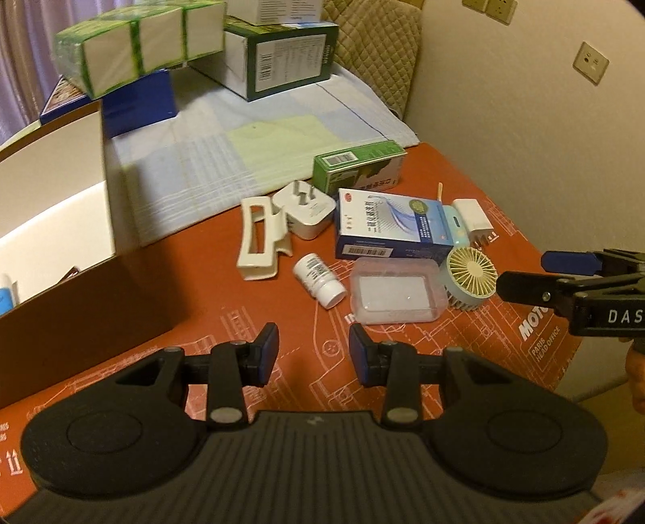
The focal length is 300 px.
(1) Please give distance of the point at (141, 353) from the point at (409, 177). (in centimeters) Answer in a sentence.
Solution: The estimated distance from the point at (409, 177) to the point at (141, 353) is 38.7cm.
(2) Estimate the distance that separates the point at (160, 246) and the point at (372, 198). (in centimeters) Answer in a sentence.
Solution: A straight line from the point at (160, 246) to the point at (372, 198) would be 22.8cm long.
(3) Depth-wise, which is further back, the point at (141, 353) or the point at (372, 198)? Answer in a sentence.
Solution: Of the point at (141, 353) and the point at (372, 198), the more remote from the camera is the point at (372, 198).
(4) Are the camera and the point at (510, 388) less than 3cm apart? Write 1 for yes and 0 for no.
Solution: 0
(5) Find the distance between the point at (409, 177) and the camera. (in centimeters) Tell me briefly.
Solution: The depth of the point at (409, 177) is 39.8cm.
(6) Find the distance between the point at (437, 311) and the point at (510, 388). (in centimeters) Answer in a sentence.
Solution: Between the point at (437, 311) and the point at (510, 388), the distance is 21.4cm.
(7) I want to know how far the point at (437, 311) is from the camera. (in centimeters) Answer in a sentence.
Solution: Relative to the camera, the point at (437, 311) sits at a depth of 26.4cm.
